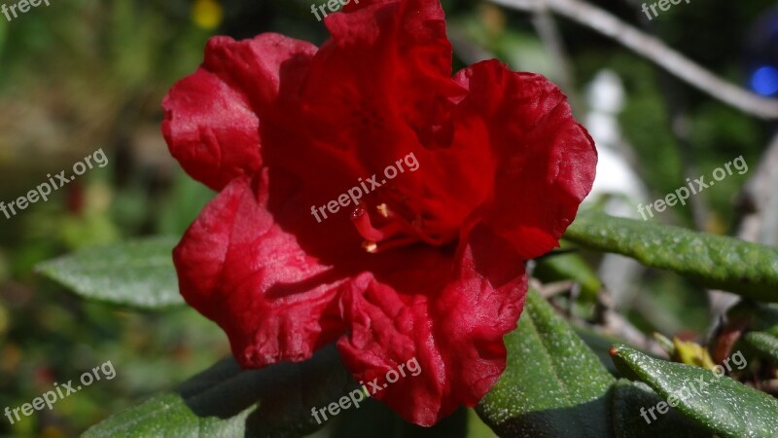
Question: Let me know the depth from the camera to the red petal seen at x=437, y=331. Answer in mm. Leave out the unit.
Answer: 175

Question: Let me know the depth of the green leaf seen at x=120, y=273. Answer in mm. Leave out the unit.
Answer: 234

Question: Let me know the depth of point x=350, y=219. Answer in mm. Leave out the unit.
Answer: 194

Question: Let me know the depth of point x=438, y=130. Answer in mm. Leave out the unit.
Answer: 181

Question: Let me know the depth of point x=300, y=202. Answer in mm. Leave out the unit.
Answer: 193

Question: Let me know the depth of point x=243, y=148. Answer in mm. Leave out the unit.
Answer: 189

